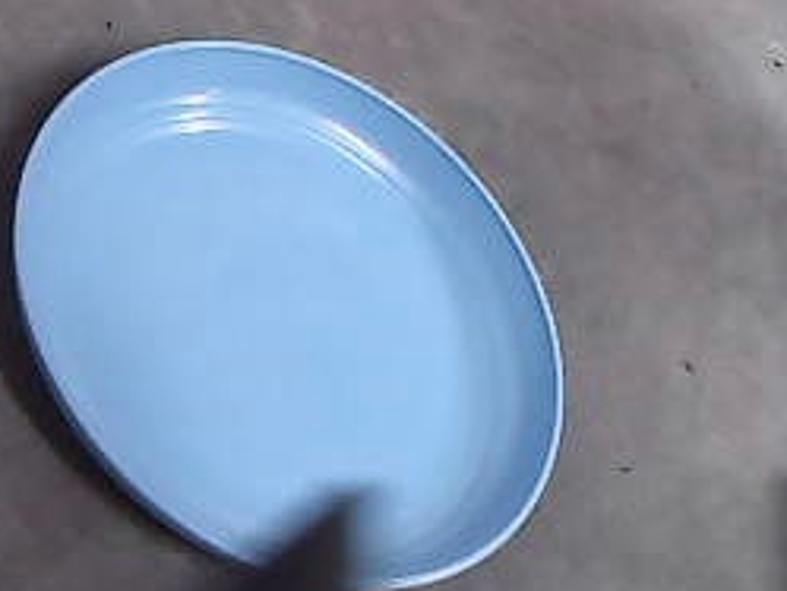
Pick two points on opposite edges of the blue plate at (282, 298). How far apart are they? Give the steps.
Physical size: about 19.5 cm
Opposite edges: (67, 97), (505, 535)
Apparent size = sqrt((505 - 67)^2 + (535 - 97)^2) = 619 px
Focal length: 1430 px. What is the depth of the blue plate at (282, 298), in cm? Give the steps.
Distance from the camera = focal length * physical size / apparent size = 1430 * 19.5 / 619 = 45.0 cm
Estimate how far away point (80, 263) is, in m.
0.433
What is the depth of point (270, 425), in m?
0.451
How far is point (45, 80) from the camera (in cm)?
47.6
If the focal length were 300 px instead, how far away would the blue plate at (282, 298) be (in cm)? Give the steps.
Distance from the camera = focal length * physical size / apparent size = 300 * 19.5 / 619 = 9.5 cm
